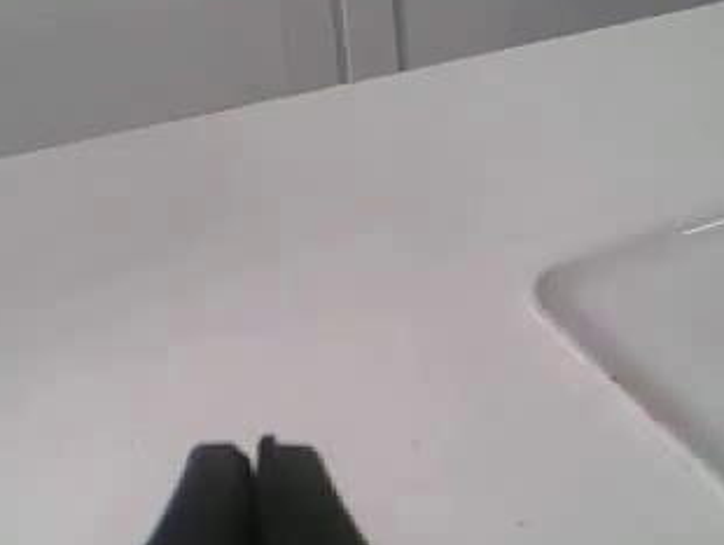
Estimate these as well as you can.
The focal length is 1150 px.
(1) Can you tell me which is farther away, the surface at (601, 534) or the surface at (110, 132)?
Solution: surface at (110, 132)
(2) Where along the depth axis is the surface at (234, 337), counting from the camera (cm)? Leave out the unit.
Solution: 55.7
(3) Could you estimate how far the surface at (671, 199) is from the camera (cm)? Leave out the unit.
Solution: 62.5
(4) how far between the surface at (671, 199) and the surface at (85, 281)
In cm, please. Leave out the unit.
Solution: 31.3
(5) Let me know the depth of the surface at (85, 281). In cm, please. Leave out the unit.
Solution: 60.4
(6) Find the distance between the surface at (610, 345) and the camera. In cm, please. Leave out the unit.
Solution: 53.3
